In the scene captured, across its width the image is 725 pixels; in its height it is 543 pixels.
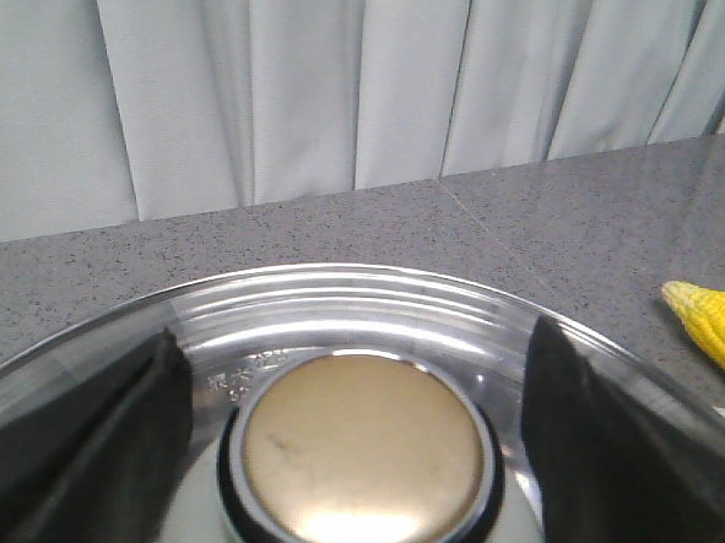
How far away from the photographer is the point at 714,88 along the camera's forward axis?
2.174 feet

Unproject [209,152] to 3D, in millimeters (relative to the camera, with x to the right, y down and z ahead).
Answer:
(-122, -95, 481)

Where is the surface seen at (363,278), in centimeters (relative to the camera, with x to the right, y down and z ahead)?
(0.0, 0.3, 23.0)

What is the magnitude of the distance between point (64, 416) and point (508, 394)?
16.3 cm

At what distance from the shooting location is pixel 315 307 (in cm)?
22.1

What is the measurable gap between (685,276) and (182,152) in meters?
0.408

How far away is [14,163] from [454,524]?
1.453ft

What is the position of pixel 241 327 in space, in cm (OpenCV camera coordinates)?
(-4.2, 2.0, 21.2)

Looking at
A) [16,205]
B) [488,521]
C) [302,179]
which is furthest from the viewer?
[302,179]

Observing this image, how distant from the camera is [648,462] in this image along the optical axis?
0.076 metres

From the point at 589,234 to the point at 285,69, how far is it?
0.954ft

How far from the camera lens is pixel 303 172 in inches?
20.97

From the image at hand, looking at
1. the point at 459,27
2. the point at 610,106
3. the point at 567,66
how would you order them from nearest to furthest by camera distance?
the point at 459,27, the point at 567,66, the point at 610,106

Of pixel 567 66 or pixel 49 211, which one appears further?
pixel 567 66

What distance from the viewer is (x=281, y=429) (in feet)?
0.325

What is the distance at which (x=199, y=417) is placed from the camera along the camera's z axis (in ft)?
0.654

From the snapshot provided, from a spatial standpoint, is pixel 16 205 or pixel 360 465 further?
pixel 16 205

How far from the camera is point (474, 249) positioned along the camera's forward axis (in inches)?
19.34

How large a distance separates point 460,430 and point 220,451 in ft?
0.128

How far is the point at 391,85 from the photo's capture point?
0.508m

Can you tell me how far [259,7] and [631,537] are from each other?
1.401ft

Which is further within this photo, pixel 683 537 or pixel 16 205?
pixel 16 205

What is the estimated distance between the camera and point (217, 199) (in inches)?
20.10
